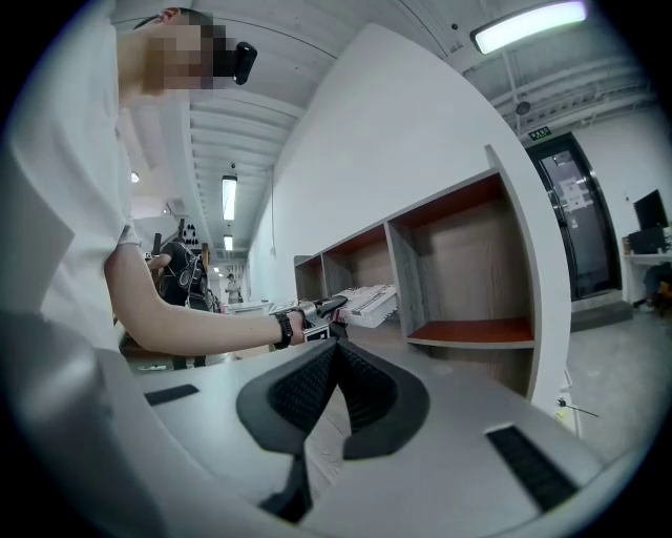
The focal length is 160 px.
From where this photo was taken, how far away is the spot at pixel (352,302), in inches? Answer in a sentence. The spot at pixel (352,302) lies at roughly 15 in from the camera.
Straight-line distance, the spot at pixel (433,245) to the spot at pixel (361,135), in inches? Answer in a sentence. From the spot at pixel (433,245) to the spot at pixel (361,135) it is 24 in.
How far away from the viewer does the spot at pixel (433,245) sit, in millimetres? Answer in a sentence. Seen from the camera, the spot at pixel (433,245) lies at a depth of 394 mm.
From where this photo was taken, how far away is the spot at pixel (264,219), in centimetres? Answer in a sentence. Seen from the camera, the spot at pixel (264,219) lies at a depth of 241 cm.
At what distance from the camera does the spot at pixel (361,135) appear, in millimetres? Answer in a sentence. The spot at pixel (361,135) is at a depth of 609 mm.
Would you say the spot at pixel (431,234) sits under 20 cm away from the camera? no
